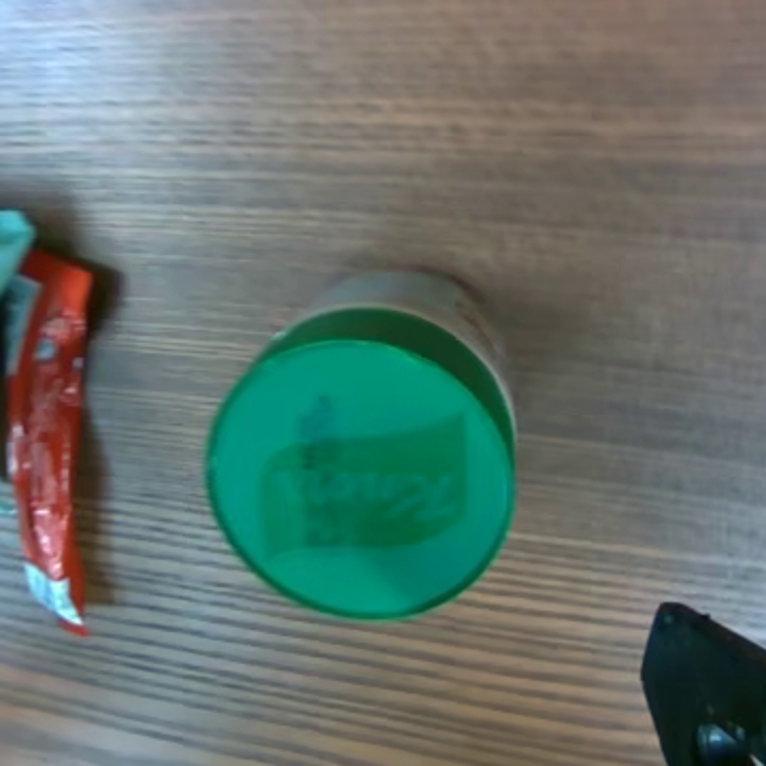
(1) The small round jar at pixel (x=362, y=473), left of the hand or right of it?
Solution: Right
